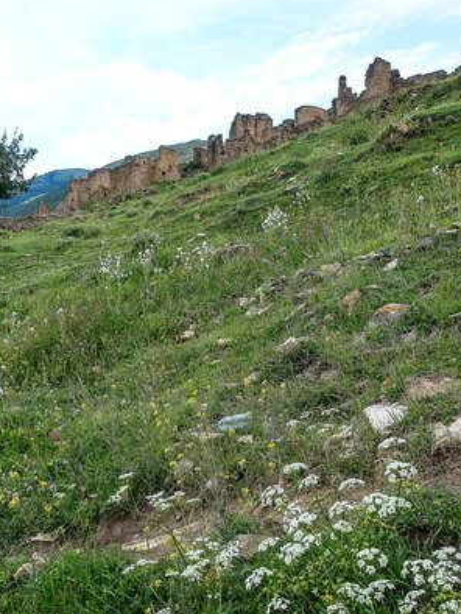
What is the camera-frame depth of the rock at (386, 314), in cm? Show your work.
Opposite edges: (368, 323), (409, 305)
True size parallel to the image plane ≈ 36.1 cm
Apparent size = √((409 − 368)² + (323 − 305)²) = 45 px
Focal length ≈ 640 px
Depth = focal length × true size / apparent size = 640 × 36.1 / 45 = 513.4 cm
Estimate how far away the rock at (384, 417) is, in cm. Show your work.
Opposite edges: (363, 412), (406, 412)
True size parallel to the image plane ≈ 25.6 cm
Apparent size = 406 − 363 = 43 px
Depth = focal length × true size / apparent size = 640 × 25.6 / 43 = 381.0 cm
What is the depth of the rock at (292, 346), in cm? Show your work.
Opposite edges: (279, 353), (303, 336)
True size parallel to the image plane ≈ 23.9 cm
Apparent size = √((303 − 279)² + (353 − 336)²) = 29 px
Depth = focal length × true size / apparent size = 640 × 23.9 / 29 = 527.4 cm
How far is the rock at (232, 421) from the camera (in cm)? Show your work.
Opposite edges: (216, 425), (251, 419)
True size parallel to the image plane ≈ 24.9 cm
Apparent size = √((251 − 216)² + (425 − 419)²) = 36 px
Depth = focal length × true size / apparent size = 640 × 24.9 / 36 = 442.7 cm
